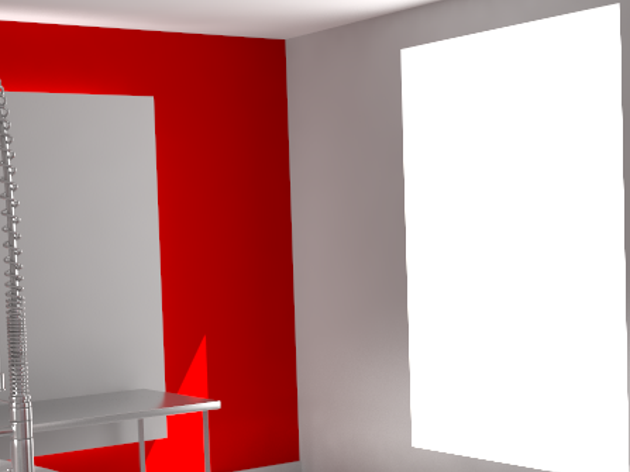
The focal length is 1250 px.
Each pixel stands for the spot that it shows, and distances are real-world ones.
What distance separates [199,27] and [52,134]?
3.79 feet

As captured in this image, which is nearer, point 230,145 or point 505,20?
point 505,20

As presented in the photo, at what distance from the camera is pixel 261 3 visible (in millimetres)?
6249

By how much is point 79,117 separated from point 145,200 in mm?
561

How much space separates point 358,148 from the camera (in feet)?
22.8

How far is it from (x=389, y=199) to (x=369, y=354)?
870 mm

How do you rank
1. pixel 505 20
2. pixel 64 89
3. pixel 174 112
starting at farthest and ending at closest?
pixel 174 112 > pixel 64 89 > pixel 505 20

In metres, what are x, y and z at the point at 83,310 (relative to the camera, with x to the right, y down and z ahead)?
(-1.17, 0.38, 6.26)

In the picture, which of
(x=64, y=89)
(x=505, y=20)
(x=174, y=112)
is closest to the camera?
(x=505, y=20)

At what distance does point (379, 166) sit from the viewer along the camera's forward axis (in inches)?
269

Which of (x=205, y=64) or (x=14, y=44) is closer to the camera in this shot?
(x=14, y=44)

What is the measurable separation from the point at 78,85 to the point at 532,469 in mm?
3045

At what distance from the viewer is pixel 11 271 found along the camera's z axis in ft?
7.27

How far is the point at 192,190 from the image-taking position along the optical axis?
7031 mm

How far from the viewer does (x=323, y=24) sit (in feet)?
22.9

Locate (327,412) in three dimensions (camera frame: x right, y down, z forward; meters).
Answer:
(0.07, 1.02, 7.24)

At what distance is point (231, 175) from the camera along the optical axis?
720 cm

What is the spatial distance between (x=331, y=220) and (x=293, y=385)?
104 cm

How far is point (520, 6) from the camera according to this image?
6007 millimetres

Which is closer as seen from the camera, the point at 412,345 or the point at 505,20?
the point at 505,20

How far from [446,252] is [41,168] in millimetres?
2221

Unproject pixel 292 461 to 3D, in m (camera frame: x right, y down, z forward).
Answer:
(-0.14, 1.35, 7.43)

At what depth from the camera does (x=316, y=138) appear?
725 cm
